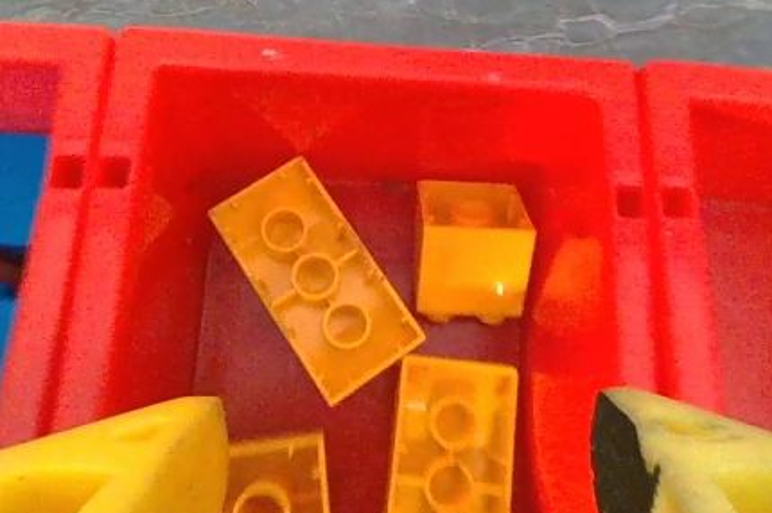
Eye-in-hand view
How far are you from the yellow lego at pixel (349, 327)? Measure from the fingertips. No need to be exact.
101 mm
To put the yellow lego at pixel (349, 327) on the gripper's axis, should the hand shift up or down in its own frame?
down
